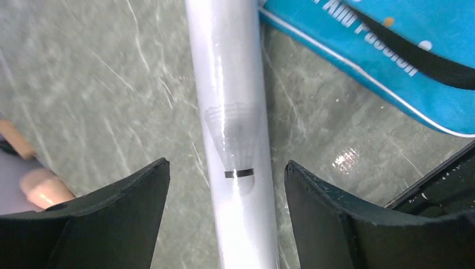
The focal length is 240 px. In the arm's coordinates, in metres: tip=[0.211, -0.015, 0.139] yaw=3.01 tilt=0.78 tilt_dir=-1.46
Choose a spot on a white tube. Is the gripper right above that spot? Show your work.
White tube: at (223, 19)
Spot straight below the gripper: (249, 145)
Error right in the picture ~ -0.022 m
Error up in the picture ~ 0.107 m
Picture right, in the arm's axes = (cos(yaw), sin(yaw)) = (cos(3.01), sin(3.01)) = (-0.991, 0.131)
Picture up, in the arm's axes = (-sin(yaw), cos(yaw)) = (-0.131, -0.991)
Move = error right * picture right + error up * picture up = -0.022 * (-0.991, 0.131) + 0.107 * (-0.131, -0.991) = (0.008, -0.109) m
Goal = tip + move = (0.211, -0.015) + (0.008, -0.109) = (0.219, -0.124) m
Length of the move = sqrt(0.008**2 + (-0.109)**2) = 0.109 m
Lined up (within 0.02 m)? 0.109 >= 0.02, so no
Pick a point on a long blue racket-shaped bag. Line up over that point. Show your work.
Long blue racket-shaped bag: at (398, 42)
Spot straight below the gripper: (249, 145)
Error right in the picture ~ 0.130 m
Error up in the picture ~ 0.095 m
Picture right, in the arm's axes = (cos(yaw), sin(yaw)) = (cos(3.01), sin(3.01)) = (-0.991, 0.131)
Picture up, in the arm's axes = (-sin(yaw), cos(yaw)) = (-0.131, -0.991)
Move = error right * picture right + error up * picture up = 0.130 * (-0.991, 0.131) + 0.095 * (-0.131, -0.991) = (-0.141, -0.077) m
Goal = tip + move = (0.211, -0.015) + (-0.141, -0.077) = (0.070, -0.092) m
Length of the move = sqrt((-0.141)**2 + (-0.077)**2) = 0.161 m
Lined up before the move (within 0.02 m)? 0.161 >= 0.02, so no
